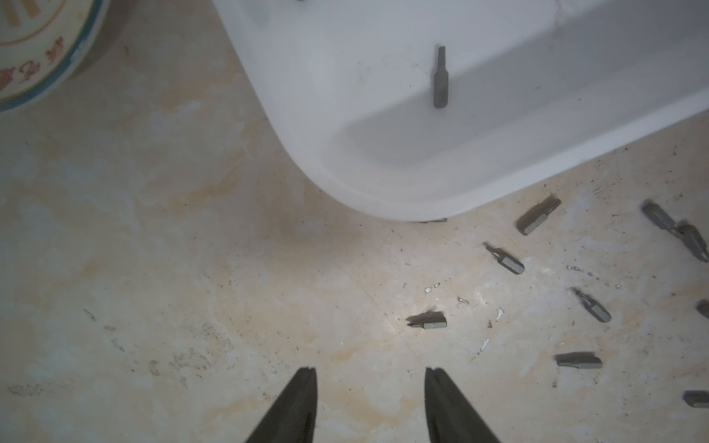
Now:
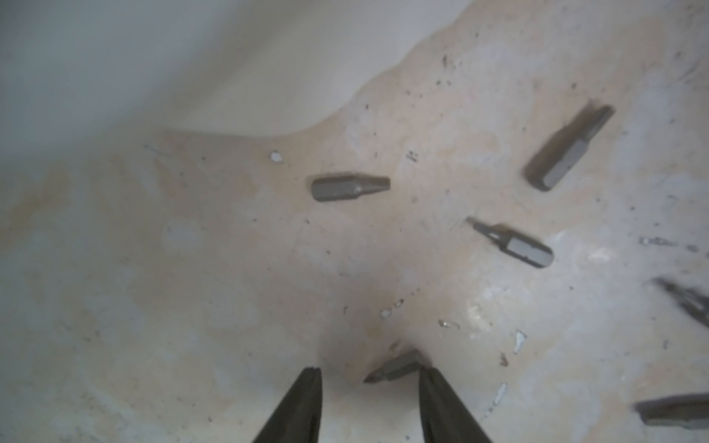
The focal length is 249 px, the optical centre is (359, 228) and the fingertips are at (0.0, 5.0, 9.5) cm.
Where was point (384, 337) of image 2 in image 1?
[425, 304]
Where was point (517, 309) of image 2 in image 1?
[501, 296]
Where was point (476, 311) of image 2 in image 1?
[479, 294]
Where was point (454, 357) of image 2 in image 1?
[462, 320]
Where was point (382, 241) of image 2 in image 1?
[434, 248]
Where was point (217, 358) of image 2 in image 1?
[313, 307]
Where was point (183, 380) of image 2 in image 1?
[285, 320]
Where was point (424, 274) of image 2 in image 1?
[454, 270]
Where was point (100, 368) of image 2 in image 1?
[224, 307]
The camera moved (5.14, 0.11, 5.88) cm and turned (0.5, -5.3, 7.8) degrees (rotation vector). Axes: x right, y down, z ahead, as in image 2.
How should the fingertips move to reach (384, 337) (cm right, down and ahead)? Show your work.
In image 1: (425, 304)
Lens distortion: small
With the camera's turn undone = (425, 304) rotated by (-0.5, 5.3, -7.8) degrees = (461, 297)
Disparity in x = 461 - 384 = 77 px
Pixels from centre = 461 - 359 = 102 px
Depth = (focal length * move right - pixels from centre * move ahead) / disparity = (249 * 5.14 - 102 * 5.88) / 77 = (1279.86 - 599.76) / 77 = 680.1 / 77 = 8.8 cm
Right of the camera ~ 0.9 cm
Down from the camera ~ 3.6 cm
From the fingertips = (right, down, depth) - fingertips = (0.9, 3.6, 8.8) - (0.0, 5.0, 9.5) = (0.9, -1.4, -0.7) cm
Would the fingertips close on that exact spot? maybe
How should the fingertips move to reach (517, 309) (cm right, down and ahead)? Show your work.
In image 1: (501, 296)
Lens distortion: small, but non-square pixels can throw off triangulation
Estimated depth ~ 8.4 cm
Right of the camera ~ 5.3 cm
Down from the camera ~ 2.5 cm
From the fingertips = (right, down, depth) - fingertips = (5.3, 2.5, 8.4) - (0.0, 5.0, 9.5) = (5.3, -2.5, -1.1) cm
Would the fingertips close on that exact spot? no
